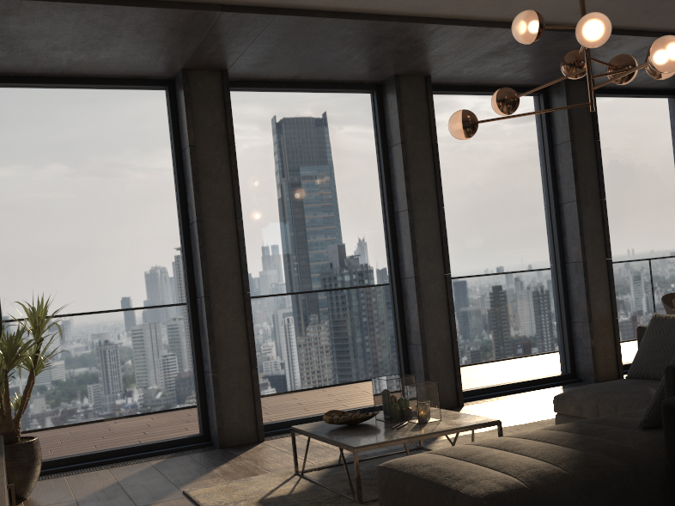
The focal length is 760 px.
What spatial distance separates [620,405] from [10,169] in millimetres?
4570

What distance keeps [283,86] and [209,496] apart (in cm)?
370

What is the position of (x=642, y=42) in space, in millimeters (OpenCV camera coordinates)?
(2616, -1798, 6679)

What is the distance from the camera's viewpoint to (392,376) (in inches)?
186

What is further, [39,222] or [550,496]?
[39,222]

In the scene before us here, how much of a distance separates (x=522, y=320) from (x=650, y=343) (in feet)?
8.79

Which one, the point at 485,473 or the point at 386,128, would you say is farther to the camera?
the point at 386,128

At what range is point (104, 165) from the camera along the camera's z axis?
236 inches

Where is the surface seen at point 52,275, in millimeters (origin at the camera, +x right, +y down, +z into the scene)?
(-2182, 172, 5766)

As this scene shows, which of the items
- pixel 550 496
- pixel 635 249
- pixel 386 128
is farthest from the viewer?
pixel 635 249

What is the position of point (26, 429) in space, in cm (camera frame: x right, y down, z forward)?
(-234, 132, 558)

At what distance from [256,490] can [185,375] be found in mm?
1944

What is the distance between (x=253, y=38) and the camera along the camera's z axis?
18.1 ft

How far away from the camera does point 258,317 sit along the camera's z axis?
253 inches

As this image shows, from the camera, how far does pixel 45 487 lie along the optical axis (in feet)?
16.6

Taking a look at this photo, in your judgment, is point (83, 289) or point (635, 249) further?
point (635, 249)

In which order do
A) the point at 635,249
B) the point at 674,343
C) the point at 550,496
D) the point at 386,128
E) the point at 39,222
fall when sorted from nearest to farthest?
1. the point at 550,496
2. the point at 674,343
3. the point at 39,222
4. the point at 386,128
5. the point at 635,249

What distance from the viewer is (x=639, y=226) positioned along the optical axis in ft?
27.2

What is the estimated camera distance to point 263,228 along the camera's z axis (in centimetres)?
650

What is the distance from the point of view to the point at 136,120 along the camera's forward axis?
615 centimetres

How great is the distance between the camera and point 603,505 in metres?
2.84

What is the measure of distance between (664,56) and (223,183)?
11.1 feet

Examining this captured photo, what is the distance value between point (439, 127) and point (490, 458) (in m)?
4.73
